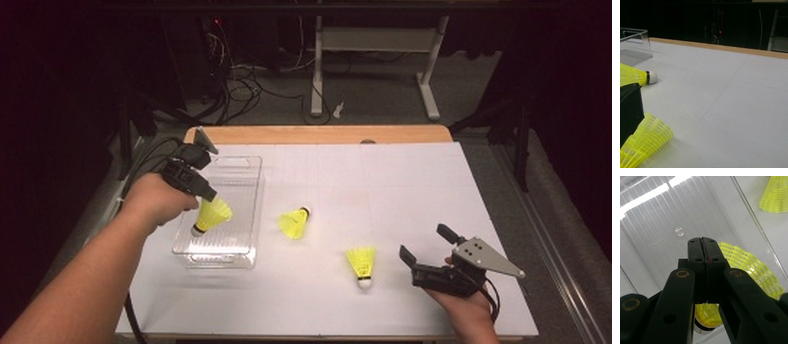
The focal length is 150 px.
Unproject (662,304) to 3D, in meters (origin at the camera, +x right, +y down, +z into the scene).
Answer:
(-0.016, 0.017, 0.058)

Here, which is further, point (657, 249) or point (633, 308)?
point (657, 249)

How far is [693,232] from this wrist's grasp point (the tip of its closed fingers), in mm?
134

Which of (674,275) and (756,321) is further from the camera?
(674,275)

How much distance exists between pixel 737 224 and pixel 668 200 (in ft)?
0.373

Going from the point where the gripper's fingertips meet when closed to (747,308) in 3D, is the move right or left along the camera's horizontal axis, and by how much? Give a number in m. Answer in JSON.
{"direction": "right", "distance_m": 0.020}

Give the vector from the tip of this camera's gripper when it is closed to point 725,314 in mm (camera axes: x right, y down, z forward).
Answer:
(14, 33, -26)

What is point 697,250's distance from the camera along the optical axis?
10.2 cm

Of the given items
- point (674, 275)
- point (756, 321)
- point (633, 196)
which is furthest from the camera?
point (633, 196)

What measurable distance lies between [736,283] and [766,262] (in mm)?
200

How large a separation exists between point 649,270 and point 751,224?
17.6 cm

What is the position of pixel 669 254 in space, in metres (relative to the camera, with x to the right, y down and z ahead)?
(-0.054, -0.008, 0.234)

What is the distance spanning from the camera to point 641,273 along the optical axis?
23.1 cm

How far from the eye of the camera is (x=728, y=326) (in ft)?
0.256

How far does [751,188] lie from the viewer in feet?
0.791

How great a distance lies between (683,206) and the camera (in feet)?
0.756

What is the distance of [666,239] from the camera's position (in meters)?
0.232

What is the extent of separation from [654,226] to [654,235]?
0.042ft

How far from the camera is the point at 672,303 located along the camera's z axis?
5.9cm

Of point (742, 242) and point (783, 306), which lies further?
point (742, 242)

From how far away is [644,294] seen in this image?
234 millimetres

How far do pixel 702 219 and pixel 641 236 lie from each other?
0.097 m

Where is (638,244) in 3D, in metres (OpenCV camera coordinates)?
(-0.101, -0.023, 0.227)

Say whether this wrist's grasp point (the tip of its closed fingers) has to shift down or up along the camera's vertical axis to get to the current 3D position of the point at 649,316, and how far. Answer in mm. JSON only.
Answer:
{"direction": "down", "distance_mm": 28}

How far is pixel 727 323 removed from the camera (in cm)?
7.9

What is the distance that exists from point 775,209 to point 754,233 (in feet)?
0.160

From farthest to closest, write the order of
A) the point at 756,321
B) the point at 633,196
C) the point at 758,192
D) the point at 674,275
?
the point at 758,192, the point at 633,196, the point at 674,275, the point at 756,321
